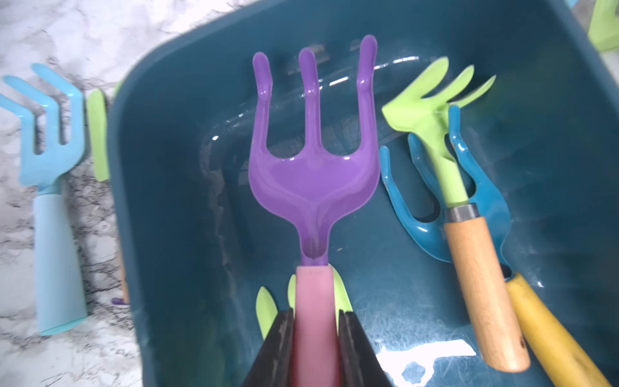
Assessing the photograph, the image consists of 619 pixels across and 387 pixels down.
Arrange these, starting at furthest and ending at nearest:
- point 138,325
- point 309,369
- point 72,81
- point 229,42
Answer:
point 72,81, point 229,42, point 138,325, point 309,369

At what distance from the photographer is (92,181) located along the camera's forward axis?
19.2 centimetres

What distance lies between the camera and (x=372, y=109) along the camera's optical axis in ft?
0.378

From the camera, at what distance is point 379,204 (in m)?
0.165

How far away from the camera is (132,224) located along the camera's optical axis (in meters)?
0.115

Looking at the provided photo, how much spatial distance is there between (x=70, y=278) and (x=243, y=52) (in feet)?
0.676

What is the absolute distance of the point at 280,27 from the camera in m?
0.129

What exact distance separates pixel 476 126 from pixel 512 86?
0.030 meters

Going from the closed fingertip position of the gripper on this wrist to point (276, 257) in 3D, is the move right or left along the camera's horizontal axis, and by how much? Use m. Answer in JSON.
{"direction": "left", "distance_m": 0.027}

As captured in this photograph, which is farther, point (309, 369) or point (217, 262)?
point (217, 262)

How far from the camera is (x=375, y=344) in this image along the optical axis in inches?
6.07

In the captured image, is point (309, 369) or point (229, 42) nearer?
point (309, 369)

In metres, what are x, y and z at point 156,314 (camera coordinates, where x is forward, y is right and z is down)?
(0.114, -0.082, 0.058)

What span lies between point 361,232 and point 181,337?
0.130m

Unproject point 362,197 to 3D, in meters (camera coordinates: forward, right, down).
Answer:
(0.104, 0.024, 0.000)

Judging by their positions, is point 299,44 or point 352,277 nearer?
point 299,44

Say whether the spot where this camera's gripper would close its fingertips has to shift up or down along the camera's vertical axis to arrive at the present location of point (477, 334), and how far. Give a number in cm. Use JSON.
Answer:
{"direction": "down", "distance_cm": 2.7}

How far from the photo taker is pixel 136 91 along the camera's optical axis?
4.80 inches

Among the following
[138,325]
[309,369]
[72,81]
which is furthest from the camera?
[72,81]

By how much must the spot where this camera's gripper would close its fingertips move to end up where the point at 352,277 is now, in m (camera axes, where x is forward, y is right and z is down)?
(0.066, 0.030, 0.005)

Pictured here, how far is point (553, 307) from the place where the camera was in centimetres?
14.4

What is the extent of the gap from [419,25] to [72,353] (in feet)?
1.132

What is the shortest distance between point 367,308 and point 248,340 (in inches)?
3.55

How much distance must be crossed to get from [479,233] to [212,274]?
0.181 m

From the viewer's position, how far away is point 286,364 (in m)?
0.066

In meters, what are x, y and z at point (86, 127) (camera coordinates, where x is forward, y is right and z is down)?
(0.198, -0.207, -0.059)

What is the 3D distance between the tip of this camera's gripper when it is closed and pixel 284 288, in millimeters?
73
